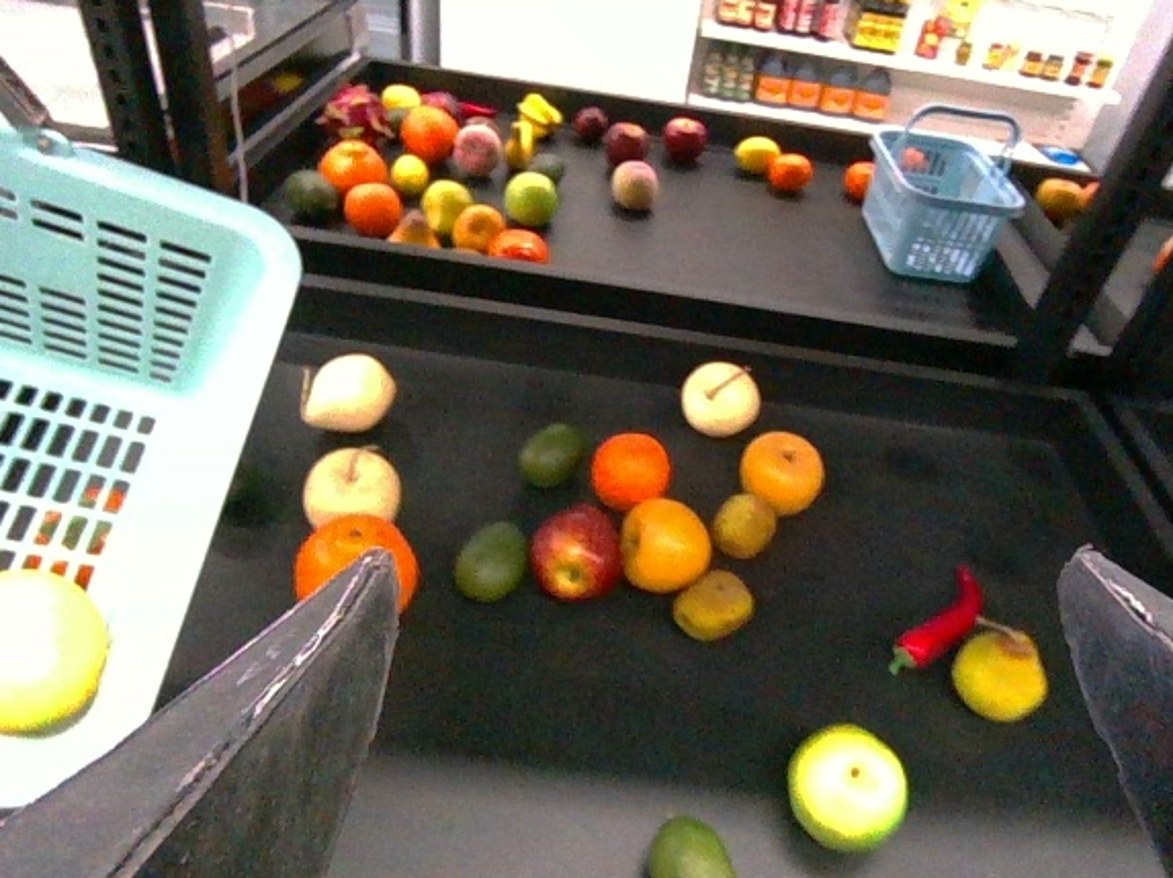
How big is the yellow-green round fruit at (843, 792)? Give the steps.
Physical size ≈ 8.5 cm
Opposite edges: (805, 831), (888, 747)
Size in pixels = √((888 - 805)² + (831 - 747)²) = 118 px
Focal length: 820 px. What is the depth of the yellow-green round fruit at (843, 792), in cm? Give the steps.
Distance = focal length × physical size / size in pixels = 820 × 8.5 / 118 = 59.1 cm
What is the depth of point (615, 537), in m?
0.734
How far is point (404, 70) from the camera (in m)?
1.657
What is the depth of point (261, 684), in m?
0.074
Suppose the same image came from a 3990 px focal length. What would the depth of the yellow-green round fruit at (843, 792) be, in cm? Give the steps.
Distance = focal length × physical size / size in pixels = 3990 × 8.5 / 118 = 287.4 cm
